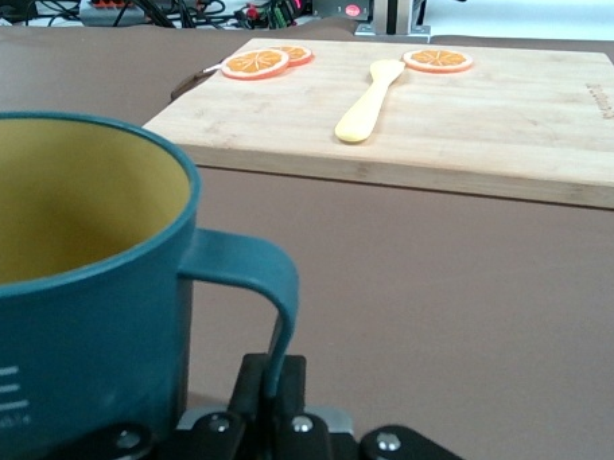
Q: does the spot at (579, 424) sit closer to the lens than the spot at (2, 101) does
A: Yes.
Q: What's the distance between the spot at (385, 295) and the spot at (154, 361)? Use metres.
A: Around 0.137 m.
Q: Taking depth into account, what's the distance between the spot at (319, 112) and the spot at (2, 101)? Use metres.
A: Around 0.290 m.
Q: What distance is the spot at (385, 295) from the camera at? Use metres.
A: Around 0.232 m.
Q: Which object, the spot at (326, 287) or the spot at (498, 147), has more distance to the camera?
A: The spot at (498, 147).
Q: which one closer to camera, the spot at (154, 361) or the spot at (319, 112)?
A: The spot at (154, 361).
